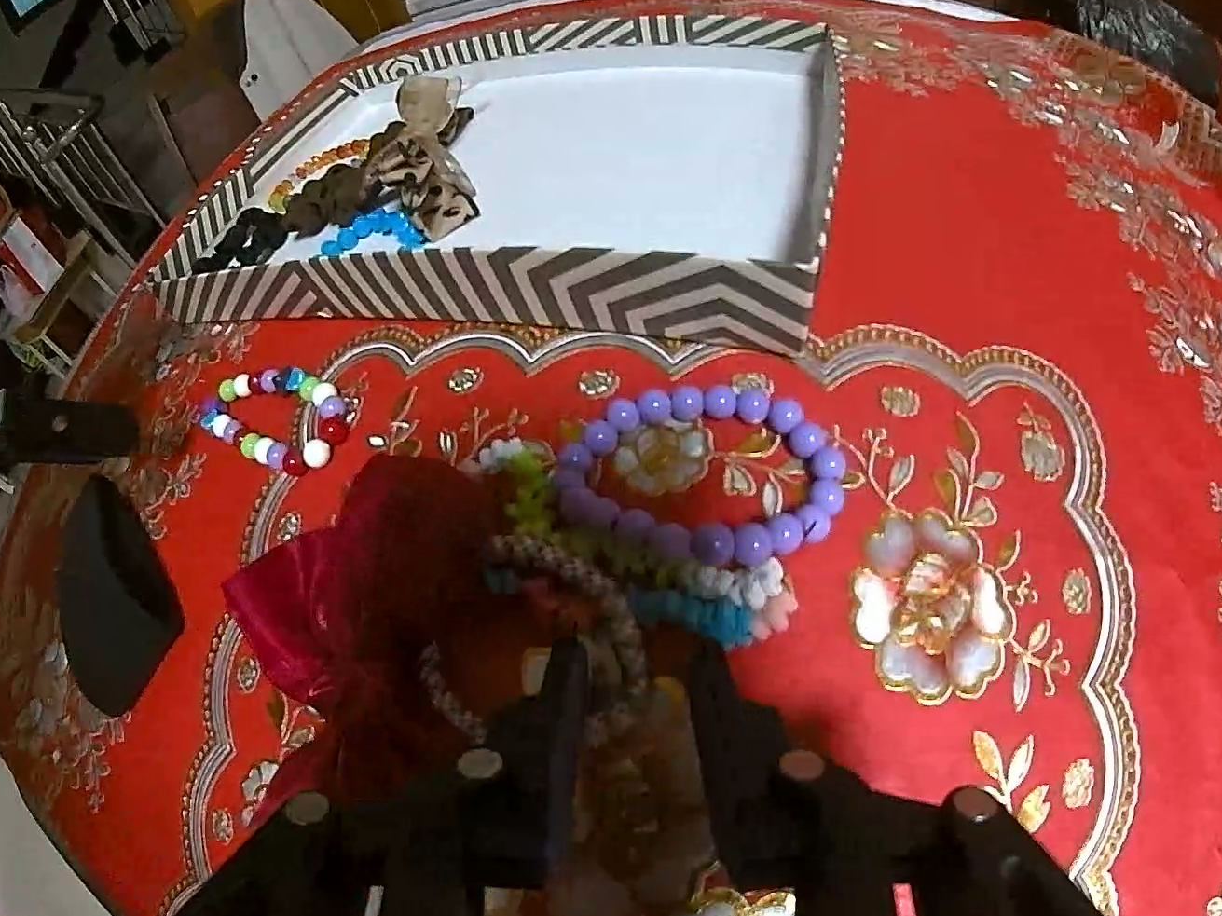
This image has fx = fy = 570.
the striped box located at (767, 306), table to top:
3.4 cm.
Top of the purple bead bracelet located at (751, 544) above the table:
1.7 cm.
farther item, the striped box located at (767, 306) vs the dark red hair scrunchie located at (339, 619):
The striped box.
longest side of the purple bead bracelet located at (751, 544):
7.4 cm.
